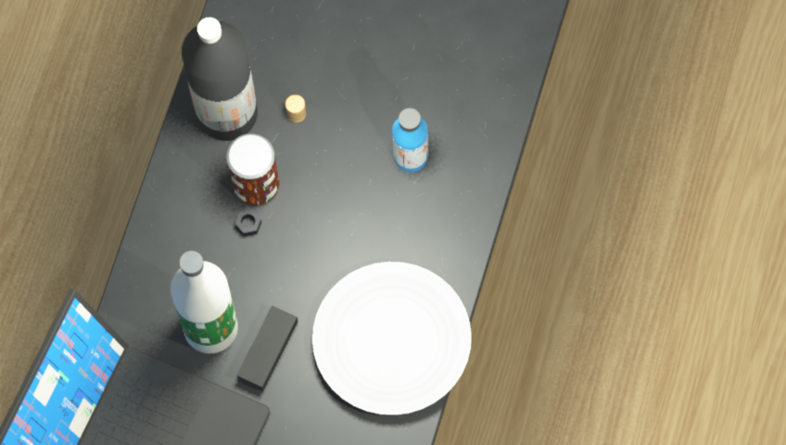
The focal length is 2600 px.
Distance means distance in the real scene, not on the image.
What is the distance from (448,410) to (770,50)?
2.811ft

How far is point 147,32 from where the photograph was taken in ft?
14.957

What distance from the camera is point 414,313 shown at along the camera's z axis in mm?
3624

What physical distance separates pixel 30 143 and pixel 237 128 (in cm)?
91.6

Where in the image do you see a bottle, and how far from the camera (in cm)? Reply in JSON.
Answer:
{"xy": [220, 80], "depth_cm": 349.4}

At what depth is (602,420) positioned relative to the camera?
4324 millimetres

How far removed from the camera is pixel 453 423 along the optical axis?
14.196 ft

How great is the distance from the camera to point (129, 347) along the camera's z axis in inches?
142.04

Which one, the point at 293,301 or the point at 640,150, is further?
the point at 640,150

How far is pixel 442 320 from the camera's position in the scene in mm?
3615

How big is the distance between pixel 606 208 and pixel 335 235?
896 millimetres

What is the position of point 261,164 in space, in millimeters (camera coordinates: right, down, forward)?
(-180, -80, 3572)

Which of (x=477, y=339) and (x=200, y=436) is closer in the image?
(x=200, y=436)

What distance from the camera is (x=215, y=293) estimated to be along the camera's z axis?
11.232 feet

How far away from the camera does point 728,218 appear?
4433 millimetres

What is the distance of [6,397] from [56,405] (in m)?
0.904

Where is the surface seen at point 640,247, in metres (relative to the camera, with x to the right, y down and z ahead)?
(0.420, 0.042, 4.419)

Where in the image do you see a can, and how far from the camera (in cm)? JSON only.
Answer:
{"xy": [253, 169], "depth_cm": 357.0}
